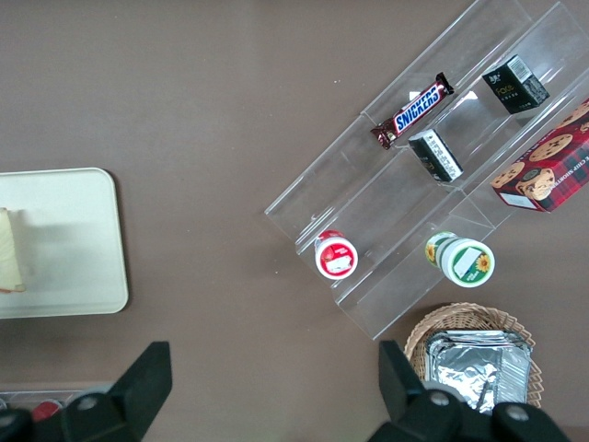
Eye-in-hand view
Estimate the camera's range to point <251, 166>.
Close to 613 millimetres.
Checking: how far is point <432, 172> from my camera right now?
It's 472 millimetres away.
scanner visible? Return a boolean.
false
